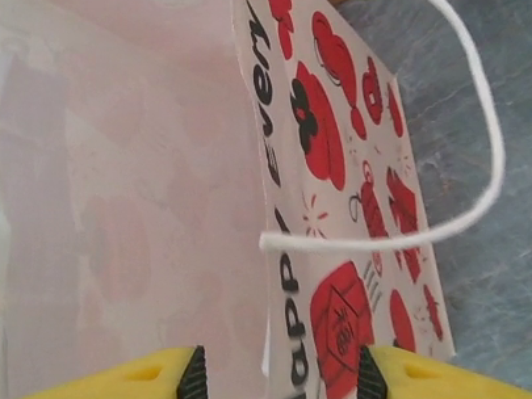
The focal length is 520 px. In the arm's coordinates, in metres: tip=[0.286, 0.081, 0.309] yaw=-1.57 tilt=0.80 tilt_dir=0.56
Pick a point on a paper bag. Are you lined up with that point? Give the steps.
Paper bag: at (145, 154)
Going straight down, the gripper lands at: (488, 303)
Error right in the image ≈ -0.159 m
Error up in the image ≈ 0.088 m
Image right, in the arm's axes = (cos(yaw), sin(yaw)) = (cos(-1.57), sin(-1.57)) = (0.001, -1.000)
Image up, in the arm's axes = (-sin(yaw), cos(yaw)) = (1.000, 0.001)
Move = error right * image right + error up * image up = -0.159 * (0.001, -1.000) + 0.088 * (1.000, 0.001) = (0.088, 0.159) m
Goal = tip + move = (0.286, 0.081) + (0.088, 0.159) = (0.374, 0.240) m
Distance to move = sqrt(0.088^2 + 0.159^2) = 0.182 m
Lined up (within 0.02 m)? 0.182 >= 0.02, so no
